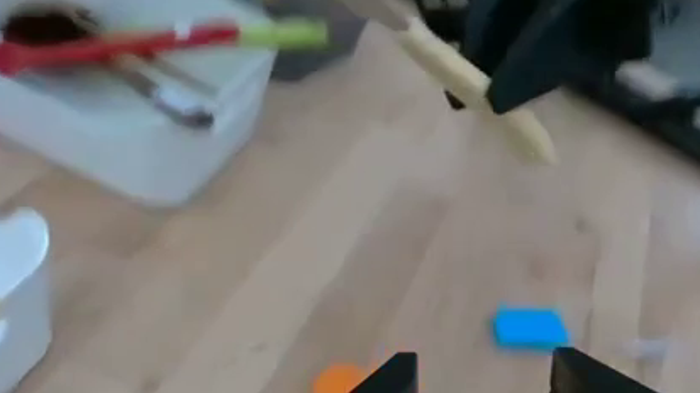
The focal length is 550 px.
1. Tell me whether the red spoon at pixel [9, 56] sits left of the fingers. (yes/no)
yes
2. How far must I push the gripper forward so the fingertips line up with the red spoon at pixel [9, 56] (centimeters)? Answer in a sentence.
The approach-axis offset between the TCP and the red spoon at pixel [9, 56] is 27.0 cm.
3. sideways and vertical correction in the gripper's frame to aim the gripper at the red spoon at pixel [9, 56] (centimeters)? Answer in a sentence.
The alignment correction needed for the red spoon at pixel [9, 56] in the gripper's own frame is 27.5 cm to the left and 6.7 cm up.
